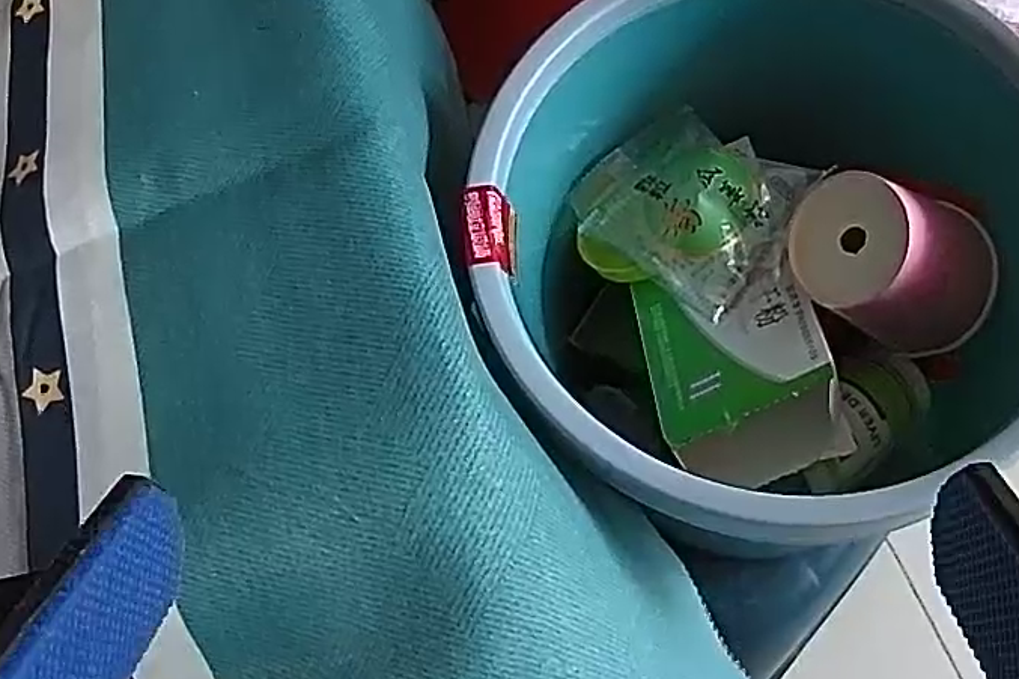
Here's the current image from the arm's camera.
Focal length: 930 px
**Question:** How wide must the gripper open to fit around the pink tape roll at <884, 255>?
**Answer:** About 5.6 centimetres, judging by the image.

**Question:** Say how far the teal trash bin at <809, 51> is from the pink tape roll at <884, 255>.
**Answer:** Around 11.1 centimetres, point to point.

